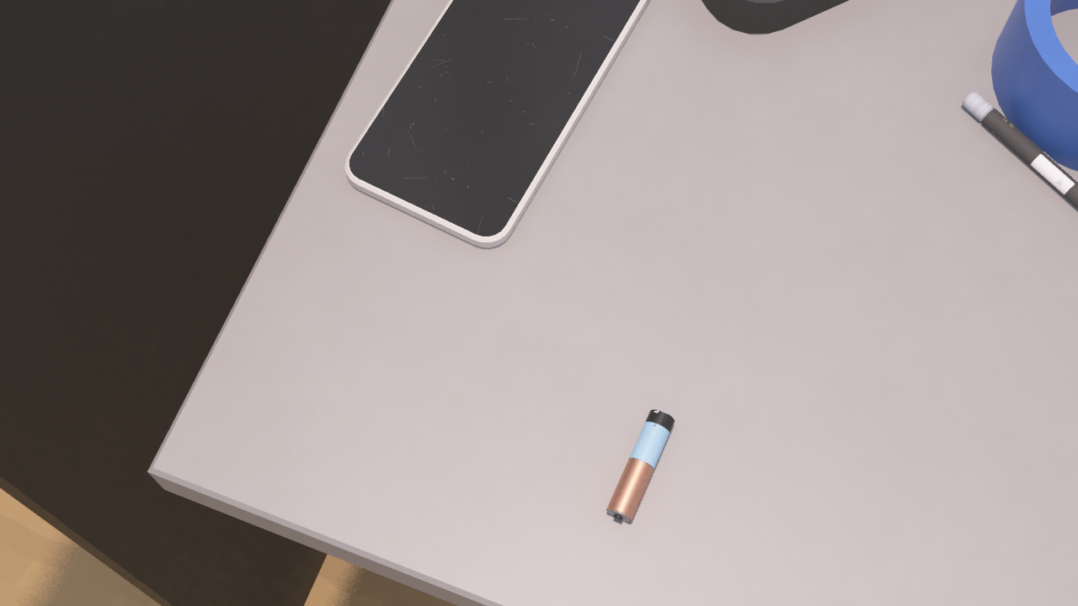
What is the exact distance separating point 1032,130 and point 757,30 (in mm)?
125

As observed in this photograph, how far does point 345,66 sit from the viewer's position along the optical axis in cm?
91.8

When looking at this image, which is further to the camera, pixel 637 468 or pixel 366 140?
pixel 366 140

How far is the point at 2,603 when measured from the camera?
130.1 centimetres

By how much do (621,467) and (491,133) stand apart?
0.506 ft

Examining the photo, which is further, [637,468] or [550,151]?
[550,151]

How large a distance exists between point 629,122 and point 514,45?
6.1cm

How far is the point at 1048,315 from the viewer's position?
56.7 cm

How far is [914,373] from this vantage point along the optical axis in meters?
0.56

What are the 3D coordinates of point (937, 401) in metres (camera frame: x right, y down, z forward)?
(0.158, 0.039, 0.554)

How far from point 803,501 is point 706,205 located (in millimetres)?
132

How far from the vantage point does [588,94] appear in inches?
23.75

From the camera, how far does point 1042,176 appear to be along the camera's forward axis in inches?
23.18

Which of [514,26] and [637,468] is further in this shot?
[514,26]

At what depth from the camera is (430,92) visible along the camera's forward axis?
604mm

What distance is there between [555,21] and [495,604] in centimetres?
25.6

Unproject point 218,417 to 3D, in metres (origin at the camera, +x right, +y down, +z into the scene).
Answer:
(-0.127, 0.045, 0.556)

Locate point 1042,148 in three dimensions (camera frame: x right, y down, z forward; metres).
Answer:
(0.213, -0.066, 0.593)

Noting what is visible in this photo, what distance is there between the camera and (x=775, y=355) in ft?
1.84

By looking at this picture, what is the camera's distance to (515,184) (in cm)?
58.5

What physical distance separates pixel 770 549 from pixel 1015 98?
0.22 meters
